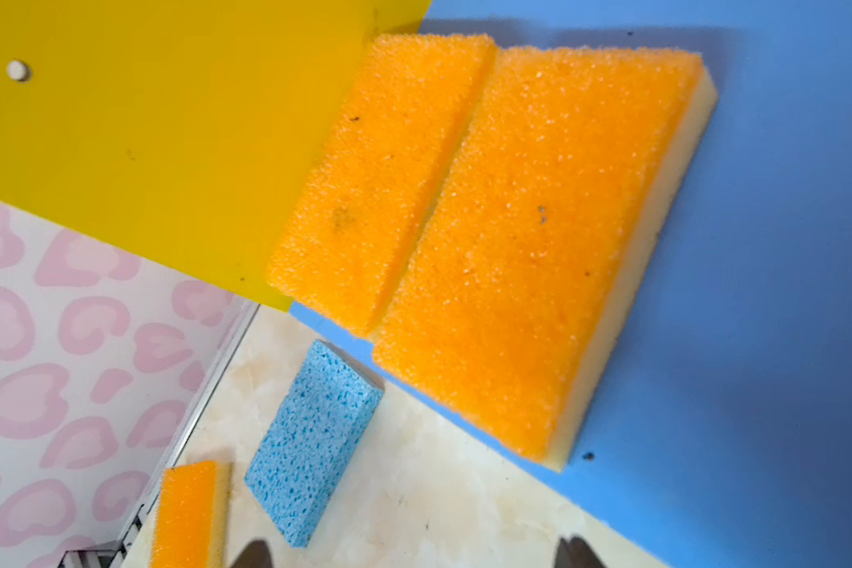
Starting your eye at the blue sponge at pixel [327, 408] in the image and moving it to the orange-and-yellow sponge at pixel [193, 492], does your gaze move left or right?
Left
If something is placed just right of the orange-and-yellow sponge at pixel [193, 492] in the picture, is it on the side of the orange-and-yellow sponge at pixel [193, 492] that faces the blue sponge at pixel [327, 408]?
Yes
Sweeping your gaze up the frame from its lower edge, which would you notice first, the orange-over-yellow rectangular sponge at pixel [369, 191] or the blue sponge at pixel [327, 408]?
The blue sponge
Moving at the same steady speed straight from the camera, which could the gripper reach first, the orange-over-yellow rectangular sponge at pixel [369, 191] or the blue sponge at pixel [327, 408]?
The orange-over-yellow rectangular sponge
